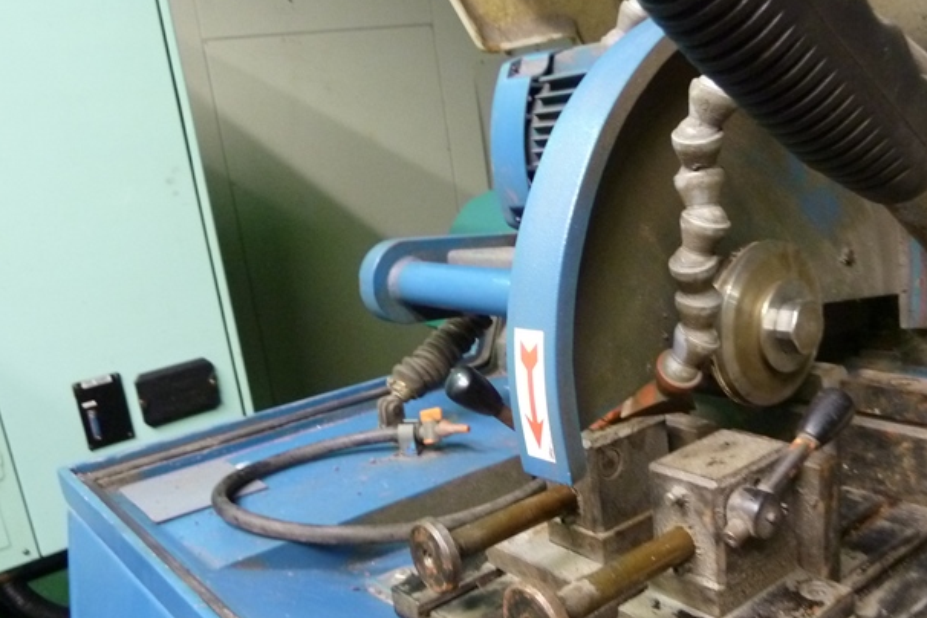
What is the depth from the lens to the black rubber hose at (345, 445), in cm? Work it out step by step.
Edge pixels: (211, 504), (542, 483)
Real size parallel to the image plane ~ 28.0 cm
Size in the image = sqrt((542 - 211)**2 + (504 - 483)**2) = 332 px
Focal length ~ 880 px
Depth = focal length * real size / size in the image = 880 * 28.0 / 332 = 74.2 cm
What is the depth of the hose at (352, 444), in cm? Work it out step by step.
Edge pixels: (261, 534), (540, 480)
Real size parallel to the image plane ~ 24.1 cm
Size in the image = sqrt((540 - 261)**2 + (534 - 480)**2) = 284 px
Depth = focal length * real size / size in the image = 880 * 24.1 / 284 = 74.7 cm
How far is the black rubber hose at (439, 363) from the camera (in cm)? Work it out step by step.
Edge pixels: (378, 422), (491, 320)
Real size parallel to the image plane ~ 15.3 cm
Size in the image = sqrt((491 - 378)**2 + (422 - 320)**2) = 152 px
Depth = focal length * real size / size in the image = 880 * 15.3 / 152 = 88.6 cm
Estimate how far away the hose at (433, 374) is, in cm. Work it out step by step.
Edge pixels: (378, 422), (491, 320)
Real size parallel to the image plane ~ 15.3 cm
Size in the image = sqrt((491 - 378)**2 + (422 - 320)**2) = 152 px
Depth = focal length * real size / size in the image = 880 * 15.3 / 152 = 88.6 cm
